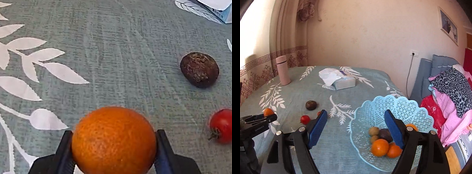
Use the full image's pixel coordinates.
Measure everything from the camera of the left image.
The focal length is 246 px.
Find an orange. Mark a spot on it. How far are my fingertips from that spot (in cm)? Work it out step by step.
Where the fingertips would meet: pixel (113, 138), depth ≈ 13.1 cm
Orange: pixel (114, 144), depth ≈ 9.7 cm
Ahead = object depth - fingertip depth = 9.7 - 13.1 = -3.4 cm
Right of the fingertips ≈ 0.0 cm
Down from the fingertips ≈ -0.6 cm
Total distance = √(ahead² + right² + down²) = √((-3.4)² + 0.0² + (-0.6)²) = 3.5 cm
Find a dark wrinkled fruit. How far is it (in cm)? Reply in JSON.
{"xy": [200, 69], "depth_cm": 21.9}
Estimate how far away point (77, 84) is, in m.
0.205
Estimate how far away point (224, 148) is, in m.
0.181
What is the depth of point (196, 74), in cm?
22.0
